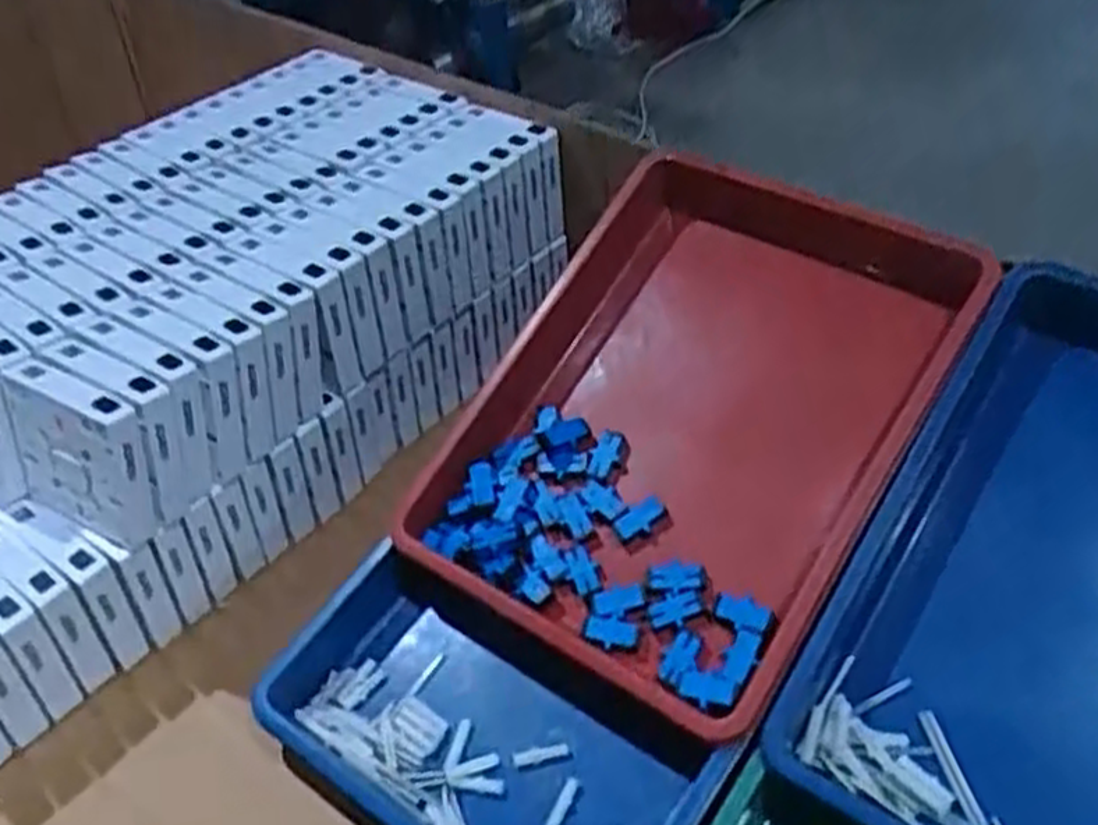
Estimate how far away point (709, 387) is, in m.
0.575
